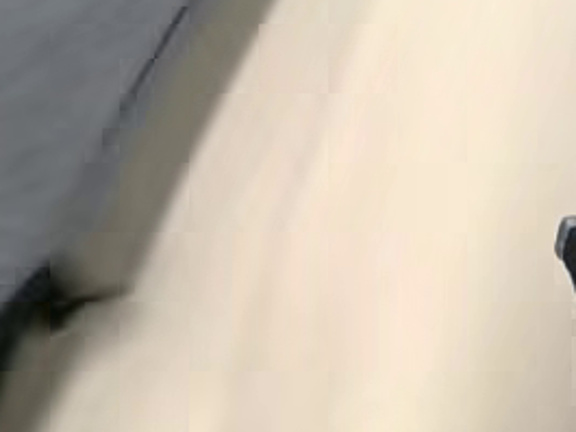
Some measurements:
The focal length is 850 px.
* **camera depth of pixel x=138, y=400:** 0.193m.
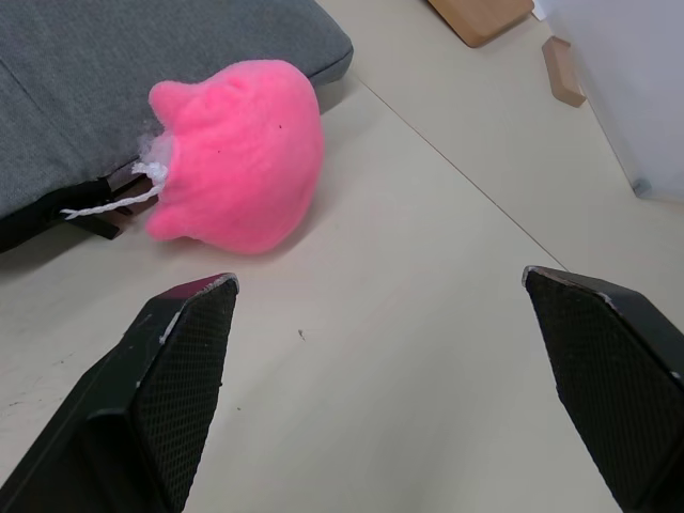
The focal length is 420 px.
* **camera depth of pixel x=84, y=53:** 0.201m.
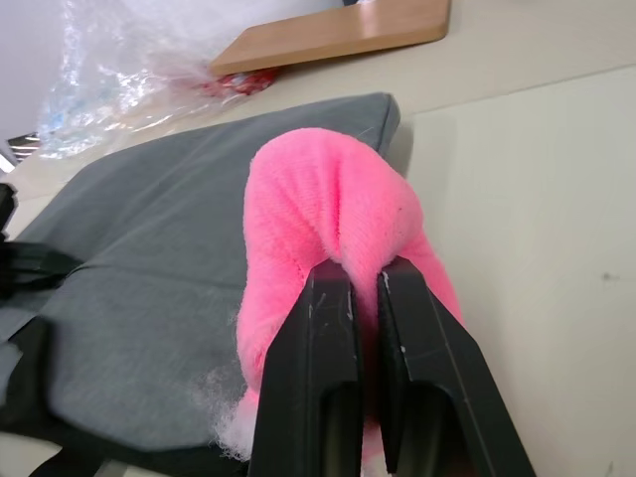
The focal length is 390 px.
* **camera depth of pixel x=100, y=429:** 0.169m.
